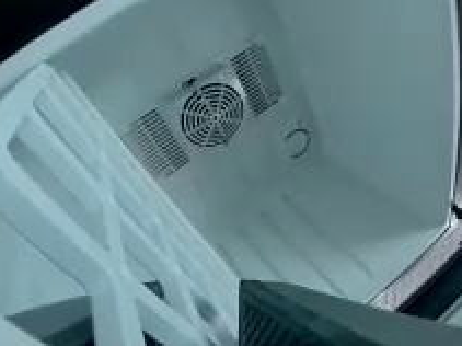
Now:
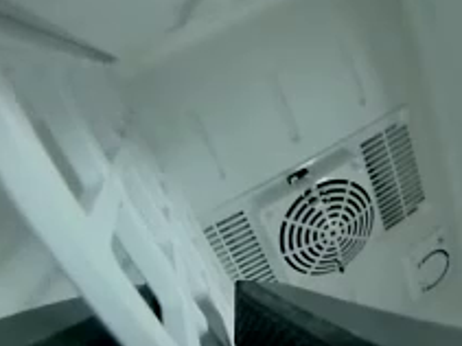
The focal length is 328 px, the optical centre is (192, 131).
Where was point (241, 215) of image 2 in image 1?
[155, 112]
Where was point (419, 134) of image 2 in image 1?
[274, 51]
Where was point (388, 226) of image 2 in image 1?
[257, 112]
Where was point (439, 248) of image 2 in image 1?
[299, 128]
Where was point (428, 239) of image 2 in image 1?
[290, 121]
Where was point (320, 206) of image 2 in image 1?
[204, 101]
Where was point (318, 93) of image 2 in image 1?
[196, 29]
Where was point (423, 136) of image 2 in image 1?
[279, 53]
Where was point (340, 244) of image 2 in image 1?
[221, 125]
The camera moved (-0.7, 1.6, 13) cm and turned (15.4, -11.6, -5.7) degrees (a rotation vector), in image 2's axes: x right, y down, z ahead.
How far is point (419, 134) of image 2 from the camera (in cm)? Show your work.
In image 1: (274, 51)
Lens distortion: too large to triangulate
Depth ≈ 24.1 cm
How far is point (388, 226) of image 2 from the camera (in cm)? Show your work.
In image 1: (257, 112)
Lens distortion: too large to triangulate
Depth ≈ 25.4 cm
